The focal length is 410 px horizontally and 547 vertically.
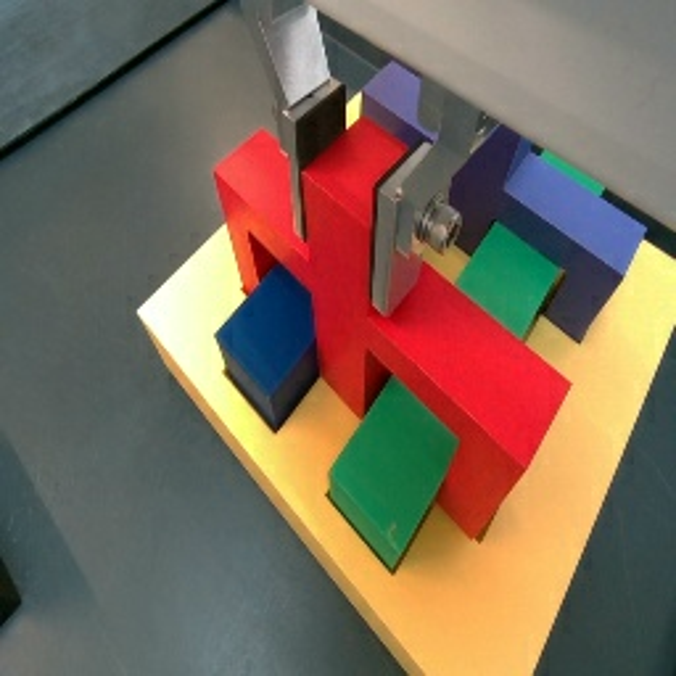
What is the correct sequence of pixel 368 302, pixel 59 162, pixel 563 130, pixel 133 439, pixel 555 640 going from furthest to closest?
pixel 59 162 → pixel 133 439 → pixel 555 640 → pixel 368 302 → pixel 563 130

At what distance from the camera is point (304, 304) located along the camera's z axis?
7.85 inches

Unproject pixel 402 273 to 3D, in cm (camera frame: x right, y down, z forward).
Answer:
(2.3, -1.5, 13.2)

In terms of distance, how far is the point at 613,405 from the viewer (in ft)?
0.684

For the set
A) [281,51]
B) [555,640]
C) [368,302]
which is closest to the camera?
[281,51]

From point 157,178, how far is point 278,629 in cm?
28.0

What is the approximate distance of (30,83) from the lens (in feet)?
1.183

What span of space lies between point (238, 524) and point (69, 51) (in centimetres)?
36.2

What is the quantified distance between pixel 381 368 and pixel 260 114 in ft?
0.868

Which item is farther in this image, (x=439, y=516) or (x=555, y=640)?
(x=555, y=640)

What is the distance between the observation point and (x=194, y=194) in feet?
1.115

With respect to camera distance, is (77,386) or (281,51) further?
(77,386)

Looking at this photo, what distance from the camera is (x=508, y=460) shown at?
129 millimetres

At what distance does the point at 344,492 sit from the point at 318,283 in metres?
0.064

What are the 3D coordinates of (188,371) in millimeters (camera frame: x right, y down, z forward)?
(-75, 13, 217)

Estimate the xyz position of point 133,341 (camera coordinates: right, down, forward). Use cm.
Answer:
(-13.8, 0.2, 28.6)

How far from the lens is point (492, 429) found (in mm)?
130

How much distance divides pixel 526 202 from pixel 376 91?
3.87 inches

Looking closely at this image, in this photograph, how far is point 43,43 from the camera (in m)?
0.365

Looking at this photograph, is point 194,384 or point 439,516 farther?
point 194,384

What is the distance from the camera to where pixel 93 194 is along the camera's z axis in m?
0.340

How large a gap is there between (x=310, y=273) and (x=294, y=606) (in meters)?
0.141

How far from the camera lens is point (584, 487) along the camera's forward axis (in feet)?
0.632
